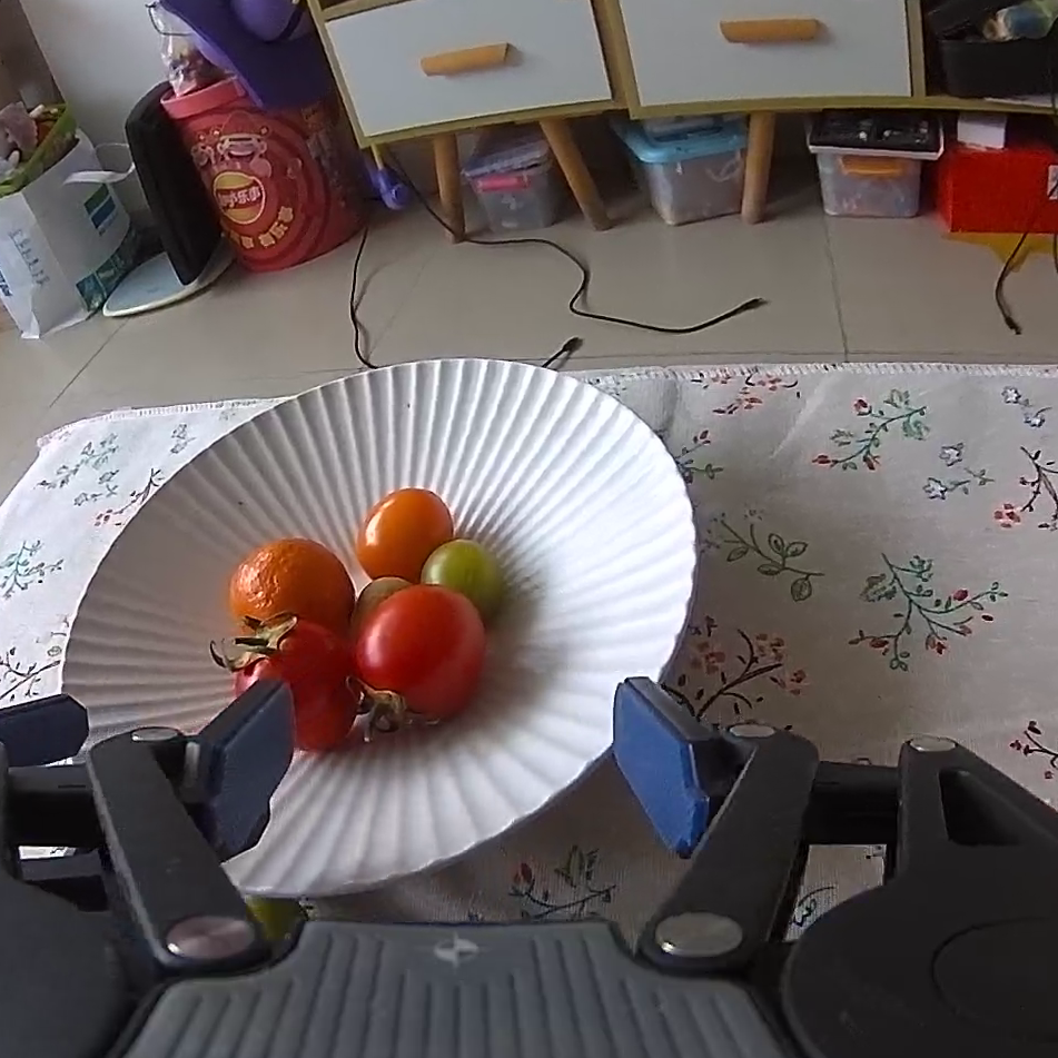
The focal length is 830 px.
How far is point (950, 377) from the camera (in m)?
0.28
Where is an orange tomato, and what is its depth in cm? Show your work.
Location: (406, 531)
Endpoints: (368, 577), (437, 494)
Size in pixels = √((437 − 368)² + (577 − 494)²) = 108 px
Physical size ≈ 3.5 cm
Distance = focal length × physical size / size in pixels = 830 × 3.5 / 108 = 26.9 cm
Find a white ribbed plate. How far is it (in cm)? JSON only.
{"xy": [569, 458], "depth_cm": 27.4}
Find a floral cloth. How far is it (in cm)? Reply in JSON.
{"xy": [1017, 550], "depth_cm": 23.0}
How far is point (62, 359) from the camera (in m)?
1.36
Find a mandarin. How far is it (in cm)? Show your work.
Location: (292, 583)
Endpoints: (233, 573), (354, 591)
Size in pixels = √((354 − 233)² + (591 − 573)²) = 122 px
Physical size ≈ 3.9 cm
Distance = focal length × physical size / size in pixels = 830 × 3.9 / 122 = 26.5 cm
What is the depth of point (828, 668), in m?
0.22
